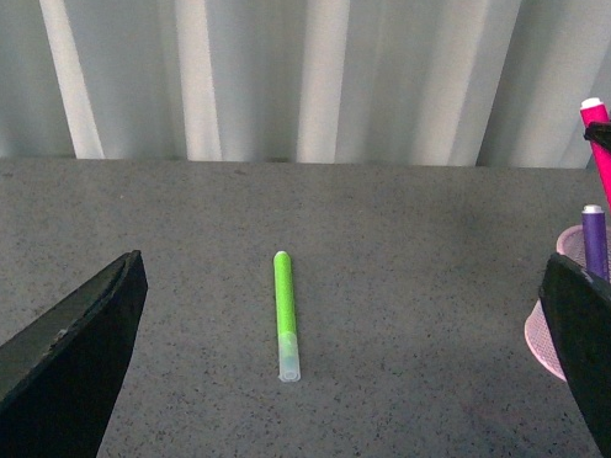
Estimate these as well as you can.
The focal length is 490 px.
Q: What's the horizontal offset of the pink pen at (x=594, y=110) from the tool tip in this view? Reply in plain English.
A: Approximately 6.5 inches to the right.
Q: Lateral offset direction of the purple pen at (x=594, y=223) relative to the TCP: left or right? Reply in plain English.
A: Right for the purple pen at (x=594, y=223).
Q: How far must you still advance to be level with the purple pen at (x=594, y=223)? Reply in plain English.
A: Looks like 9.0 inches.
Q: If we only count the gripper's forward direction, how far is the pink pen at (x=594, y=110) from the fingertips? Reply in plain English.
A: Roughly 7.2 inches.
